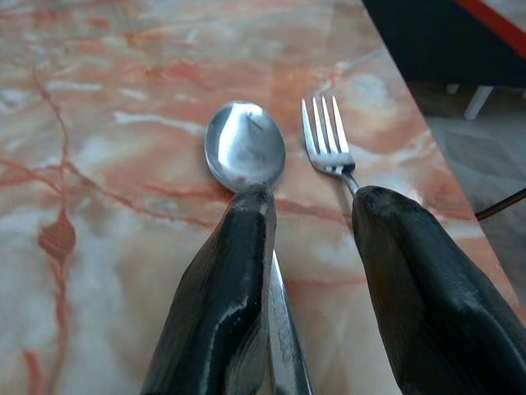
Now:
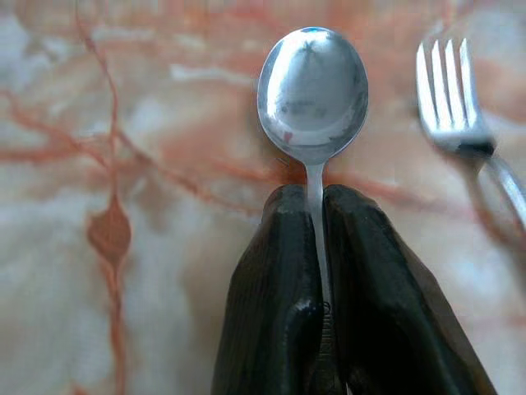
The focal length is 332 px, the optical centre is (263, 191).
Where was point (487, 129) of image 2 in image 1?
[351, 155]
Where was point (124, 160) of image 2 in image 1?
[72, 184]
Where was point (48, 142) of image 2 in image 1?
[5, 172]
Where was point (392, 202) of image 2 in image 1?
[279, 206]
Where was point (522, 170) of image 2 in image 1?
[373, 183]
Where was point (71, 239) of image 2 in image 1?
[24, 244]
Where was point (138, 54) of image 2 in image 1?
[87, 103]
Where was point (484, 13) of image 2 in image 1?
[362, 76]
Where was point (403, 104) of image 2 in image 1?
[296, 139]
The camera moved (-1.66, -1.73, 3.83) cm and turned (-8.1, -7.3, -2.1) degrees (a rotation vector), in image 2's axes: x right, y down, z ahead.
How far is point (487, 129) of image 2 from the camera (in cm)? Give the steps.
In image 1: (351, 155)
Lens distortion: small
Corrected for the turn = (351, 155) rotated by (8.1, 7.3, 2.1) degrees = (403, 108)
Disparity in x = 403 - 487 = -84 px
Pixels from centre = 403 - 263 = 140 px
Depth = (focal length × move right - pixels from centre × move ahead) / disparity = (332 × (-1.66) - 140 × 3.83) / (-84) = (-551.12 - 536.2) / (-84) = -1087.32 / (-84) = 12.9 cm
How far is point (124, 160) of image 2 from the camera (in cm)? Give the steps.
In image 1: (72, 184)
Lens distortion: small
Corrected for the turn = (72, 184) rotated by (8.1, 7.3, 2.1) degrees = (124, 132)
Disparity in y = 132 - 160 = -28 px
Pixels from centre = 132 - 191 = -59 px
Depth = (focal length × move down - pixels from centre × move ahead) / disparity = (332 × (-1.73) - (-59) × 3.83) / (-28) = (-574.36 - (-225.97)) / (-28) = -348.39 / (-28) = 12.4 cm
